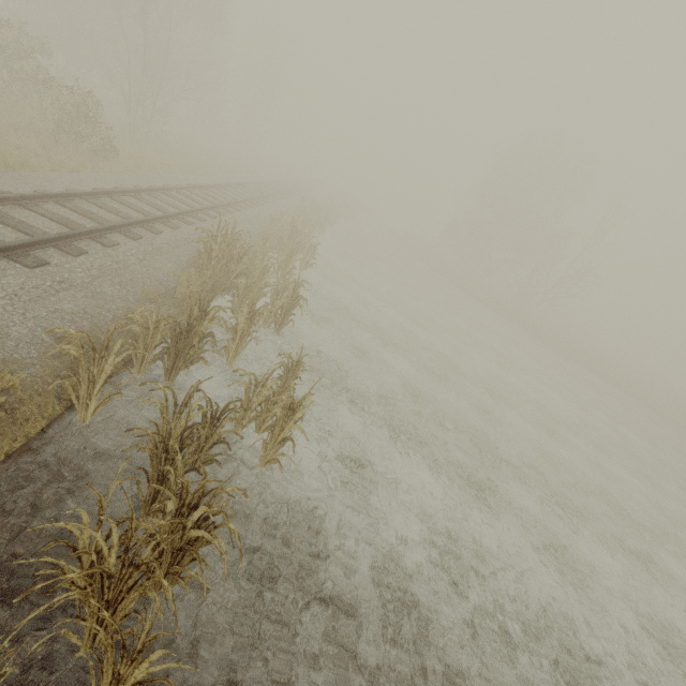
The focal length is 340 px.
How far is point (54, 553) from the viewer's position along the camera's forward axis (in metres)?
3.66

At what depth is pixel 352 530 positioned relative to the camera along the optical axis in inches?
224

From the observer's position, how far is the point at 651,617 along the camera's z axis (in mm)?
7434

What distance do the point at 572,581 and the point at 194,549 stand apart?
26.3 feet

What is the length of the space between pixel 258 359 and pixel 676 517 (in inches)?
636

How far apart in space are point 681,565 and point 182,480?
14122 millimetres

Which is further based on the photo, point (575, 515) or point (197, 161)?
point (197, 161)

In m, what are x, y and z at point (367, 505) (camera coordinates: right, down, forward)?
(0.44, 2.98, 6.29)

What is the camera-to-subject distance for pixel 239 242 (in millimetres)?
9242

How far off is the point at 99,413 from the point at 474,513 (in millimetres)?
7491

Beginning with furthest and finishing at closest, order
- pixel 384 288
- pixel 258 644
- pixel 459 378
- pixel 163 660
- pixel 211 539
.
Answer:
pixel 384 288
pixel 459 378
pixel 258 644
pixel 163 660
pixel 211 539

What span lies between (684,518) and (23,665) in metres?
18.9

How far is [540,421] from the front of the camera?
14.5 metres

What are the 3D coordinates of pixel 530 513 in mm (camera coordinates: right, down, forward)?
(4652, 4252, 8531)

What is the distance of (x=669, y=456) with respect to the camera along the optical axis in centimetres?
1919

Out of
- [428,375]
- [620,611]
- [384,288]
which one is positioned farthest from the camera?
[384,288]

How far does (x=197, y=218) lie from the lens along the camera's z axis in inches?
480

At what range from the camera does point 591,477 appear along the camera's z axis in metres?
12.1

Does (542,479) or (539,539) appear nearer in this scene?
(539,539)

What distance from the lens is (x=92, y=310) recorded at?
6098 millimetres

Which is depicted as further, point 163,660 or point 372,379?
point 372,379
